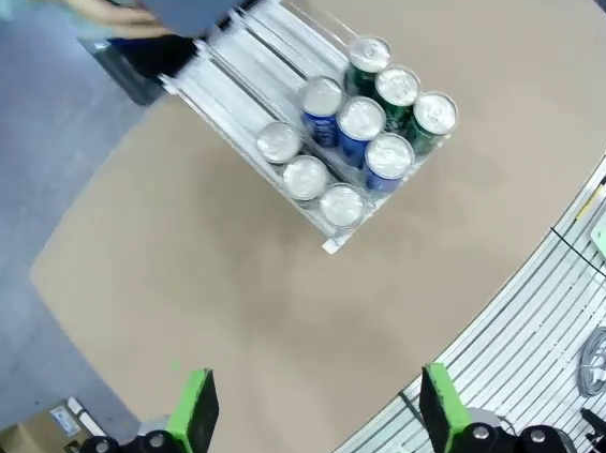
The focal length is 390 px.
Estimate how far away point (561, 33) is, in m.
0.527
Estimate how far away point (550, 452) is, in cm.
8.0
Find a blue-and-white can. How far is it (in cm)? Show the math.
Pixel: (321, 95)
Edge pixels: (303, 111), (337, 111)
Apparent size = 337 − 303 = 34 px
Physical size ≈ 3.8 cm
Distance from the camera = focal length × physical size / apparent size = 390 × 3.8 / 34 = 43.6 cm
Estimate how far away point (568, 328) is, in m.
0.669
